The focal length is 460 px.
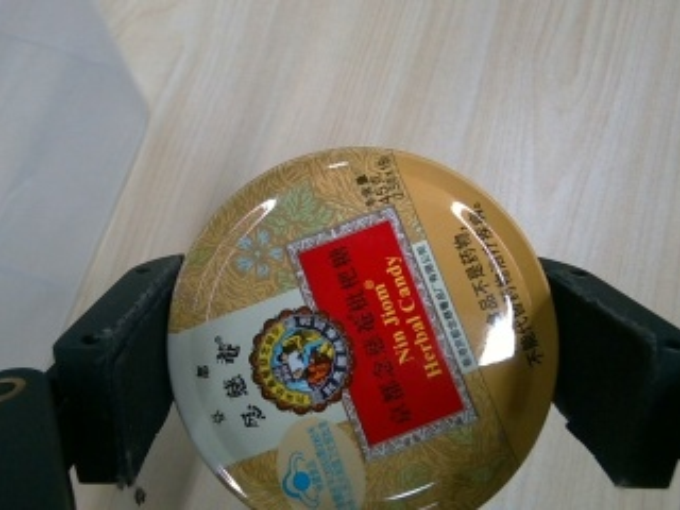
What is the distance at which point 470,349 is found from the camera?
79 mm

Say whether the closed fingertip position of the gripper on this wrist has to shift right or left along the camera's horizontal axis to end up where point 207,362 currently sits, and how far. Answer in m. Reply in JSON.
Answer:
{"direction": "left", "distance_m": 0.025}

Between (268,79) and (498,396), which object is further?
(268,79)

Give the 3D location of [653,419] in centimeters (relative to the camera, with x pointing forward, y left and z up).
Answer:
(6.9, -4.5, -2.4)

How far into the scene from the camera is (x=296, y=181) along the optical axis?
0.264 ft

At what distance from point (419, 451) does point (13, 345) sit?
131mm

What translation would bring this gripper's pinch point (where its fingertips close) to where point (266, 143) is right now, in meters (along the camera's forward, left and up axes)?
(0.071, 0.032, 0.053)

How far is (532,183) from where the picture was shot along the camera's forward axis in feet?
0.62

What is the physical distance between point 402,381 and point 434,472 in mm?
16

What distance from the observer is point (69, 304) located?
0.533 feet

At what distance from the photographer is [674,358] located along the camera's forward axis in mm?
67

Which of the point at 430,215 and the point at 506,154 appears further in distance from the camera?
the point at 506,154

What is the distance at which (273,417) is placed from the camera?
0.08 meters

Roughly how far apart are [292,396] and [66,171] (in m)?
0.11

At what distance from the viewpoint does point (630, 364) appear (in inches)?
2.83

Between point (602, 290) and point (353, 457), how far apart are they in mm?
53

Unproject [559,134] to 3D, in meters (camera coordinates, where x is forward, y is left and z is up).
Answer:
(0.196, -0.091, 0.050)

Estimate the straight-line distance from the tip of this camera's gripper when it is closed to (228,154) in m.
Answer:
0.10

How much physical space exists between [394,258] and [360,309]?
0.01 m

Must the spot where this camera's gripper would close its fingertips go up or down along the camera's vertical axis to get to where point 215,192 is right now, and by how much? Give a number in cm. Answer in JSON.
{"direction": "up", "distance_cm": 3.2}

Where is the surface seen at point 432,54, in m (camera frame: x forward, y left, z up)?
(0.200, -0.039, 0.086)

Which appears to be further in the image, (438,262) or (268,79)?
(268,79)

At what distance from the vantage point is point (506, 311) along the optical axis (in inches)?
3.15

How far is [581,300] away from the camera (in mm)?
82

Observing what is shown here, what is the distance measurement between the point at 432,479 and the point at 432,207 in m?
0.04
